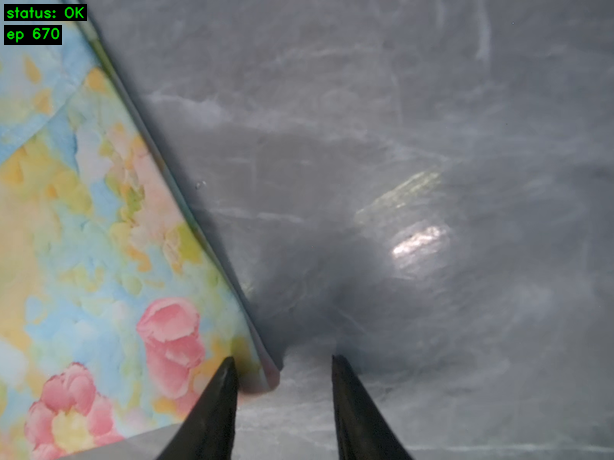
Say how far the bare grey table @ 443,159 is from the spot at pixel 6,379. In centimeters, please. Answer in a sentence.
The distance of the bare grey table @ 443,159 from the spot at pixel 6,379 is about 20.3 cm.
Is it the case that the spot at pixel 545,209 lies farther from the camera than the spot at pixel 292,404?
no
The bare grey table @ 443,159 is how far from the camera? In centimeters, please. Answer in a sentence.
In this image, the depth of the bare grey table @ 443,159 is roughly 8.1 cm.
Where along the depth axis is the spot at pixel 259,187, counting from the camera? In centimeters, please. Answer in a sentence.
The camera is separated from the spot at pixel 259,187 by 8.5 cm.
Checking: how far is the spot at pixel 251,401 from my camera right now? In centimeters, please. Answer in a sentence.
The z-distance from the camera to the spot at pixel 251,401 is 10.8 cm.
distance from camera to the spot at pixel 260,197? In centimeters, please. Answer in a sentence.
From where the picture was taken, the spot at pixel 260,197 is about 8.6 cm away.
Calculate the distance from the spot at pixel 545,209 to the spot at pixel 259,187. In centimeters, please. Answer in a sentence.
From the spot at pixel 545,209 to the spot at pixel 259,187 it is 8.7 cm.
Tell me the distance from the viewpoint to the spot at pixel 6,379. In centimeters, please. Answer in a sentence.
From the viewpoint of this photo, the spot at pixel 6,379 is 11.1 cm away.
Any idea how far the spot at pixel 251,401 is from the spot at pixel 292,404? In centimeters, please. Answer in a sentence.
The Euclidean distance from the spot at pixel 251,401 to the spot at pixel 292,404 measures 1.7 cm.
